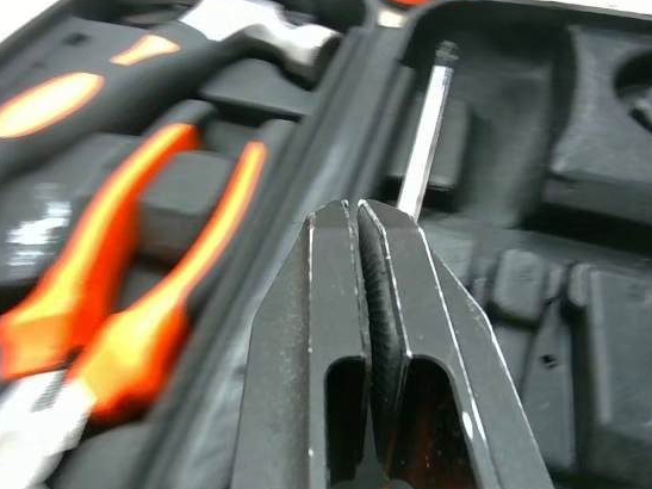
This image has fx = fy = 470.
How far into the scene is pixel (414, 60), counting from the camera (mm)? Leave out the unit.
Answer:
166
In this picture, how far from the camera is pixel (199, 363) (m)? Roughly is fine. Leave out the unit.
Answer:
0.10
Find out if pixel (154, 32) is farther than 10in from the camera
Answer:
no
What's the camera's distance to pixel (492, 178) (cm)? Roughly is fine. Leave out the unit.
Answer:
15
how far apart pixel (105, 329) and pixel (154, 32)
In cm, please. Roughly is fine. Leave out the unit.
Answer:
12
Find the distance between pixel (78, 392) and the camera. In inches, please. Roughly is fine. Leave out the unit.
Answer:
4
